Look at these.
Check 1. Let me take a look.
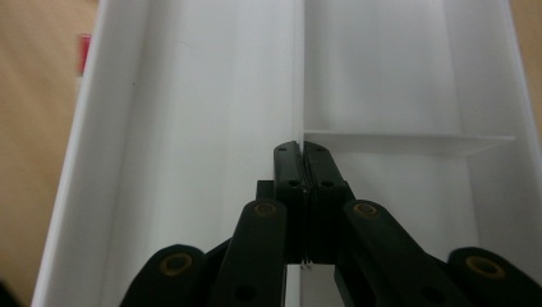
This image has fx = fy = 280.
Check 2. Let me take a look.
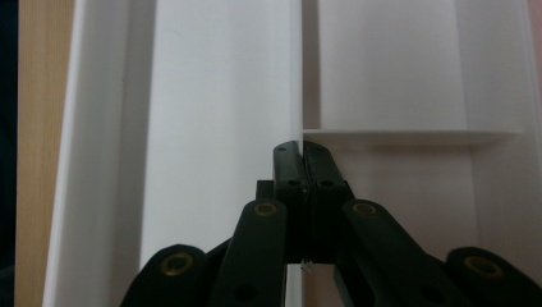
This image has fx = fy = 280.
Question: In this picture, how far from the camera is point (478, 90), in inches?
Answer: 7.7 in

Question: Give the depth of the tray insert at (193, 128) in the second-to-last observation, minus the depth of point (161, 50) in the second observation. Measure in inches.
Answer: -1.4 in

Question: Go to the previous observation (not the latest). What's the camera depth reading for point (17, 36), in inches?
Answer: 7.8 in

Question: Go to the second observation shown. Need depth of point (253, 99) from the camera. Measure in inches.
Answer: 8.4 in

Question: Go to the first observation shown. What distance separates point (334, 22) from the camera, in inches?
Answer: 7.5 in

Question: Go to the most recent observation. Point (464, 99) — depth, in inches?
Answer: 8.1 in

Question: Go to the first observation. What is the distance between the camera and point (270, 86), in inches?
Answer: 7.4 in

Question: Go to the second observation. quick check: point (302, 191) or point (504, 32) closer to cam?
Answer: Point (302, 191)

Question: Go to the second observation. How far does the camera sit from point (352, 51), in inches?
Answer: 8.3 in

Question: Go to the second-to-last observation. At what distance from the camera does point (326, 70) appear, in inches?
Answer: 7.4 in

